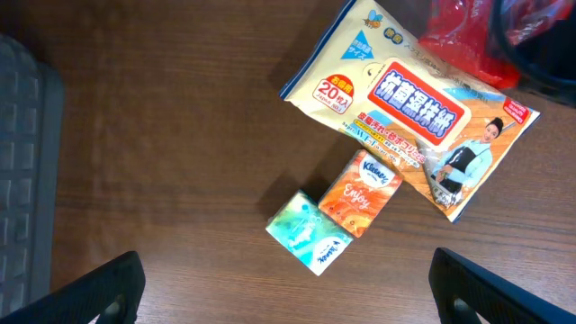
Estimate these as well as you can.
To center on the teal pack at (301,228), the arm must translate right.
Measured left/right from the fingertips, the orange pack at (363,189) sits 0.074 m right.
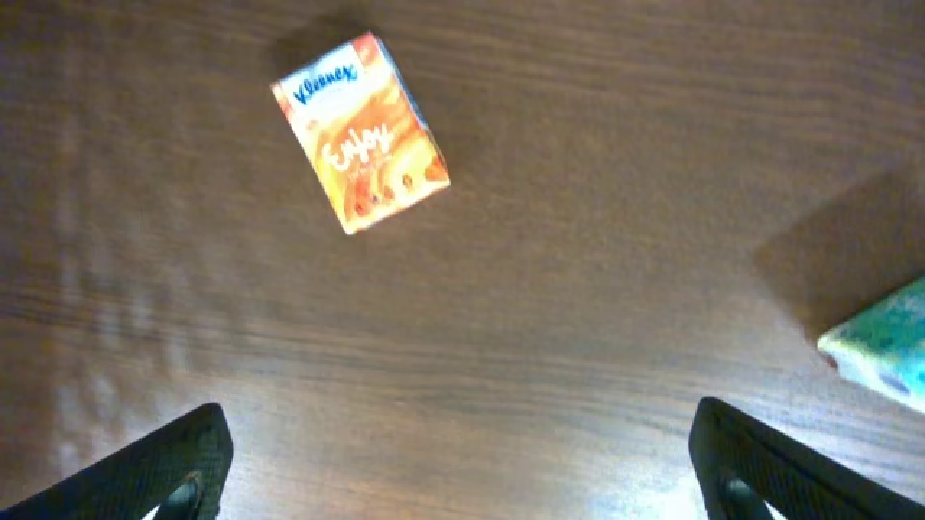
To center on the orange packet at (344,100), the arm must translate left.
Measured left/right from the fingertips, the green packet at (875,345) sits 0.180 m right.
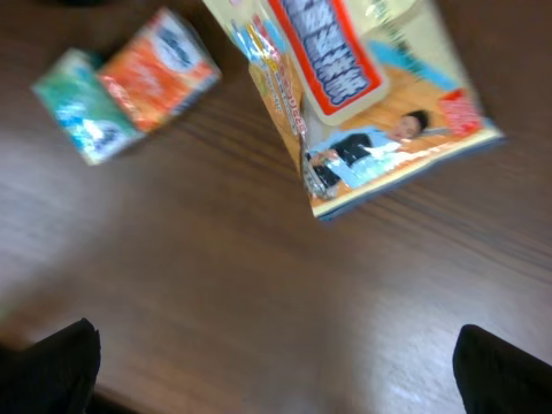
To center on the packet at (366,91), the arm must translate right.
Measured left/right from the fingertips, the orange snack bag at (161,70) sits 0.083 m left.
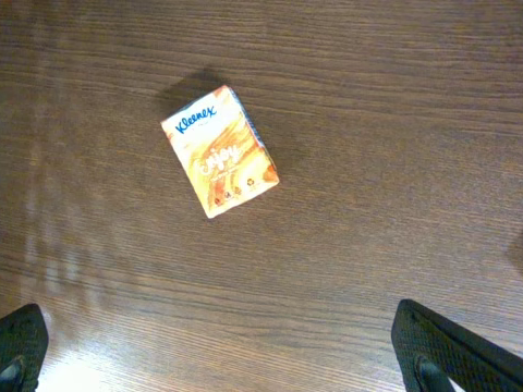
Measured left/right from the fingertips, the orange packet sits 0.007 m left.
